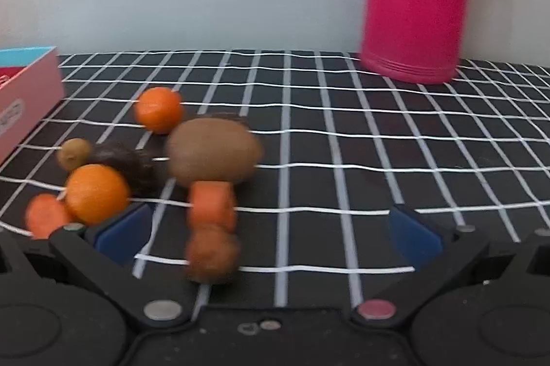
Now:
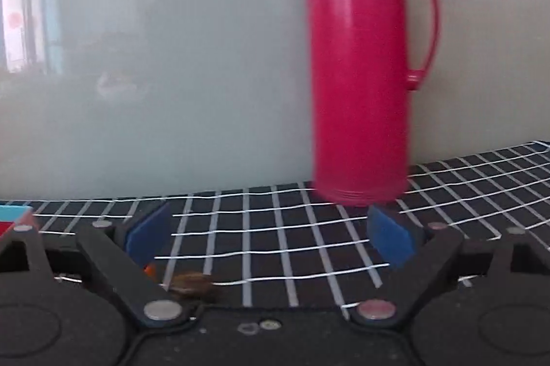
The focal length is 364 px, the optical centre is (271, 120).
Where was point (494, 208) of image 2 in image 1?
[541, 114]
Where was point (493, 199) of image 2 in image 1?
[540, 106]
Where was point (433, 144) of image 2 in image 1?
[482, 40]
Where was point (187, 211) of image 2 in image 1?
[223, 64]
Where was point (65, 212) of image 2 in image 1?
[92, 63]
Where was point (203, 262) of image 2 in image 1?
[237, 110]
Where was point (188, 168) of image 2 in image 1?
[227, 25]
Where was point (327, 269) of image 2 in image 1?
[371, 132]
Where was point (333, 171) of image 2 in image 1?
[382, 40]
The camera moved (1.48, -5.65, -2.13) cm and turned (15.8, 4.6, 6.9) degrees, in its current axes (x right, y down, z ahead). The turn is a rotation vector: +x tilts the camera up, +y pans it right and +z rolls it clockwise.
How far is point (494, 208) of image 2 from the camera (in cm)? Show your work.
Match in image 1: (541, 114)
Lens distortion: too large to triangulate
Depth by eye ≈ 38.4 cm
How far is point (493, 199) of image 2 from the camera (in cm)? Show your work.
Match in image 1: (540, 106)
Lens distortion: too large to triangulate
Depth by eye ≈ 40.4 cm
